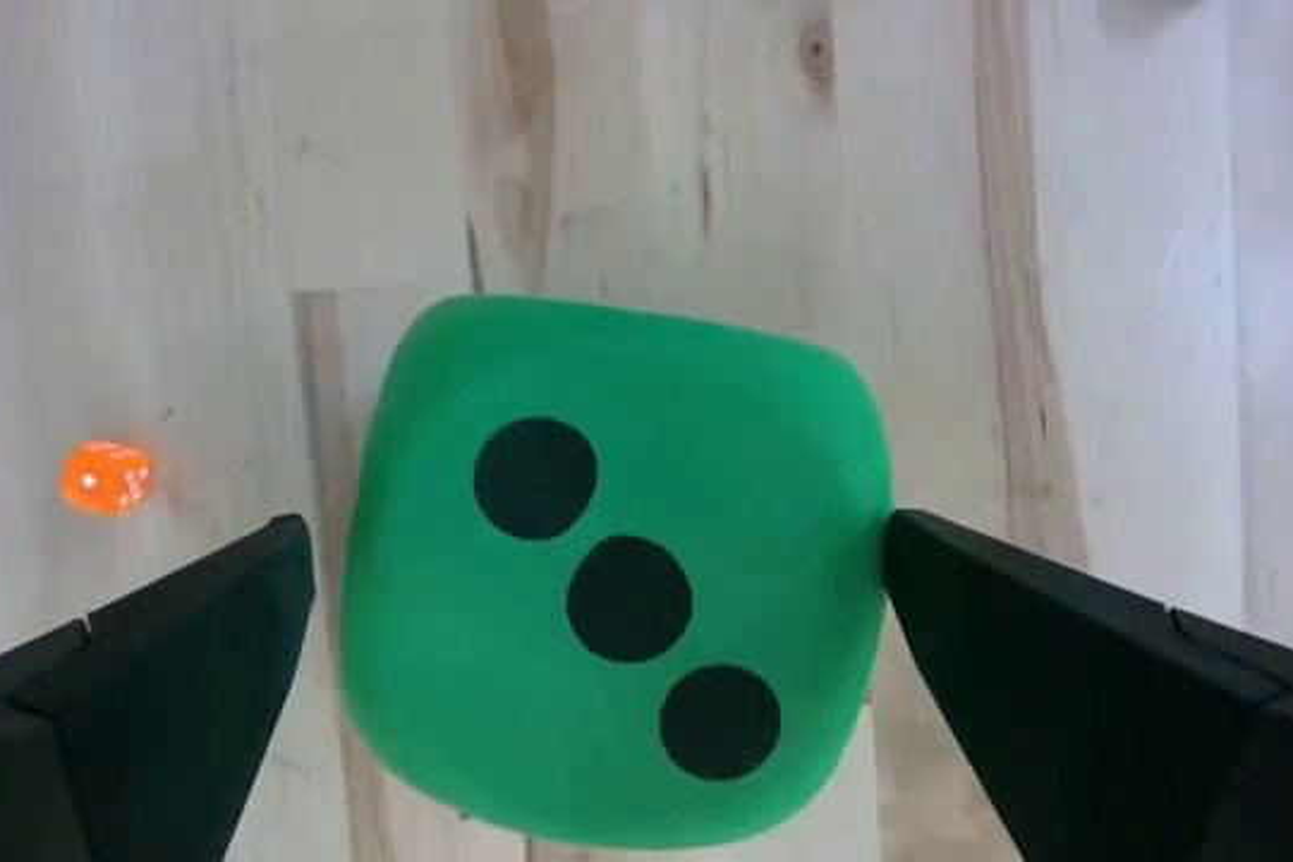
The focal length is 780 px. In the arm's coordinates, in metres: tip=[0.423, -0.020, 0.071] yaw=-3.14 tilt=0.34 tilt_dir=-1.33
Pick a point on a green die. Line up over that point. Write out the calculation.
Green die: at (611, 583)
Going straight down, the gripper lands at: (623, 562)
Error right in the image ≈ -0.001 m
Error up in the image ≈ -0.003 m
Image right, in the arm's axes = (cos(yaw), sin(yaw)) = (cos(-3.14), sin(-3.14)) = (-1.000, -0.002)
Image up, in the arm's axes = (-sin(yaw), cos(yaw)) = (0.002, -1.000)
Move = error right * image right + error up * image up = -0.001 * (-1.000, -0.002) + (-0.003) * (0.002, -1.000) = (0.001, 0.003) m
Target = tip + move = (0.423, -0.020) + (0.001, 0.003) = (0.424, -0.017) m
Length of the move = sqrt(0.001^2 + 0.003^2) = 0.003 m
Lined up already (within 0.02 m)? 0.003 < 0.02, so yes
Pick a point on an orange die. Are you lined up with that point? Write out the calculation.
Orange die: at (106, 475)
Going straight down, the gripper lands at: (623, 562)
Error right in the image ≈ -0.119 m
Error up in the image ≈ 0.004 m
Image right, in the arm's axes = (cos(yaw), sin(yaw)) = (cos(-3.14), sin(-3.14)) = (-1.000, -0.002)
Image up, in the arm's axes = (-sin(yaw), cos(yaw)) = (0.002, -1.000)
Move = error right * image right + error up * image up = -0.119 * (-1.000, -0.002) + 0.004 * (0.002, -1.000) = (0.119, -0.004) m
Target = tip + move = (0.423, -0.020) + (0.119, -0.004) = (0.542, -0.024) m
Length of the move = sqrt(0.119^2 + (-0.004)^2) = 0.119 m
Lined up (within 0.02 m)? 0.119 >= 0.02, so no
